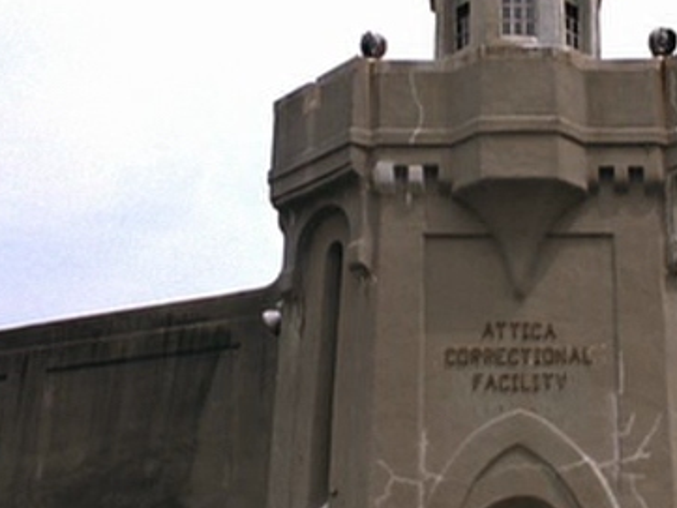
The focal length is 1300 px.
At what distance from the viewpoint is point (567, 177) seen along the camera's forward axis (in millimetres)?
22223

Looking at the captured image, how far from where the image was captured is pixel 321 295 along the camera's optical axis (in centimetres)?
2443

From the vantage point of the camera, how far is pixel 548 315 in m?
22.2

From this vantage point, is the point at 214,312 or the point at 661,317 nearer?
the point at 661,317

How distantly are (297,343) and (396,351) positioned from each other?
321 centimetres

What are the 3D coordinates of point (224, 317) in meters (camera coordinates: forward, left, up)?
(29.00, 2.45, -1.39)

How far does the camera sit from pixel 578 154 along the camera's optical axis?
2264cm

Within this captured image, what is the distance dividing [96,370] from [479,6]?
12198 mm

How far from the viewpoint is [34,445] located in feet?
99.6

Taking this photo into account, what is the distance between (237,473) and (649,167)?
10813mm

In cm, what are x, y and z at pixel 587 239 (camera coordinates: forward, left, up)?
(2273, -440, 27)

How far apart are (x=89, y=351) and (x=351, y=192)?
31.4 ft

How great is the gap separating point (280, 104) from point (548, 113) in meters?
5.88

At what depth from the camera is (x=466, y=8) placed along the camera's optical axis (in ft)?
84.7

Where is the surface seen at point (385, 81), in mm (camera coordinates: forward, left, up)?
(23943, -871, 3144)

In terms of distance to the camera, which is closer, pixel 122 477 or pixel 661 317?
pixel 661 317

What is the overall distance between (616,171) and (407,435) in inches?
235

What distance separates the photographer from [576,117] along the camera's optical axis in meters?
22.9

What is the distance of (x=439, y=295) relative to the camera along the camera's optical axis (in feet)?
74.3

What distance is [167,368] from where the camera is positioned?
29363mm

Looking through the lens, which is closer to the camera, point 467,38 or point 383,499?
point 383,499
